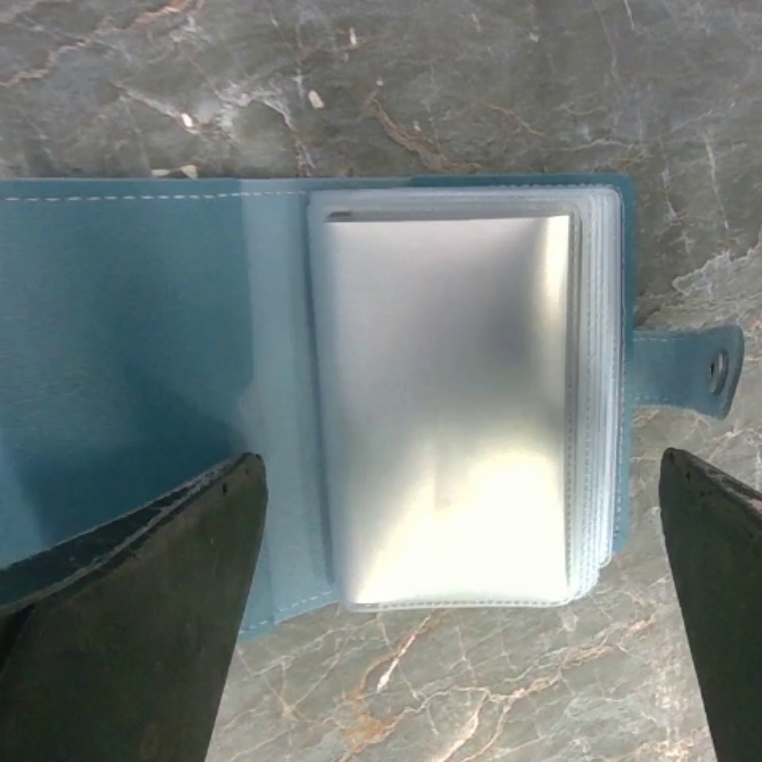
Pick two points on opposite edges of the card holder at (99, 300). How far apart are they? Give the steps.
Real span ≈ 10.6 cm
Edge pixels: (304, 179), (306, 609)
Apparent span = √((306 - 304)² + (609 - 179)²) = 430 px
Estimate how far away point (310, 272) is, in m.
0.154
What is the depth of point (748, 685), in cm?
10.3
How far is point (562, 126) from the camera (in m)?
0.170
